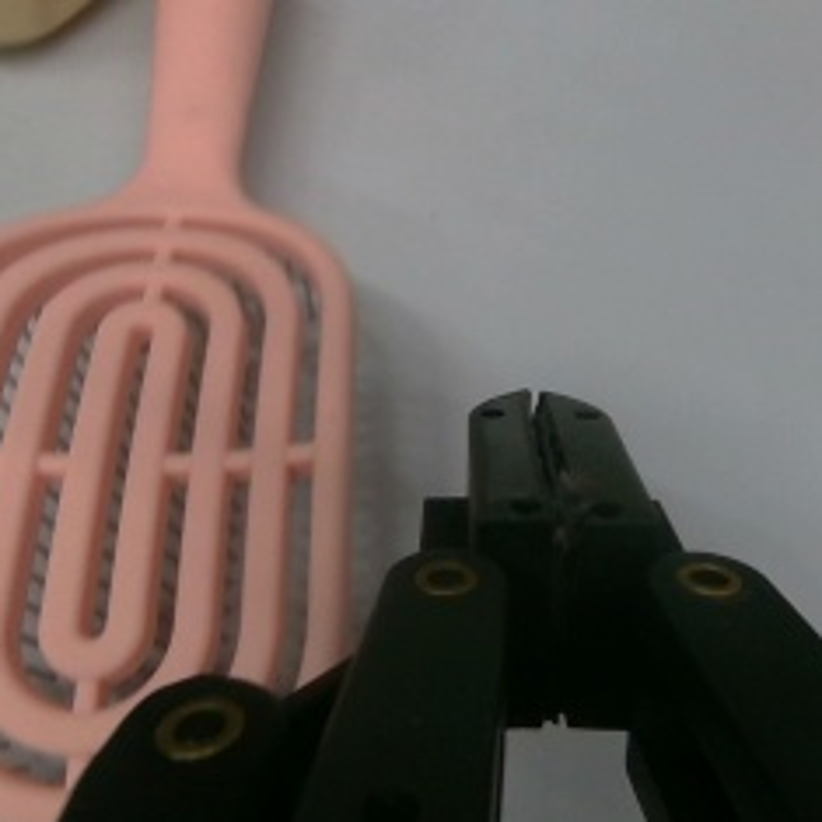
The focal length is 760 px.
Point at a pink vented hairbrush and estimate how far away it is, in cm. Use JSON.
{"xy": [85, 536], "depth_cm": 11.2}
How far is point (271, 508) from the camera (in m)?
0.11
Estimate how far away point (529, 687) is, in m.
0.08
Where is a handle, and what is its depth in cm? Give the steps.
Pixel: (208, 43)
Edge pixels: (154, 87), (248, 100)
Size in pixels = sqrt((248 - 154)^2 + (100 - 87)^2) = 95 px
Actual size: about 2.0 cm
Depth = focal length * actual size / size in pixels = 760 * 2.0 / 95 = 16.0 cm
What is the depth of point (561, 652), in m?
0.08
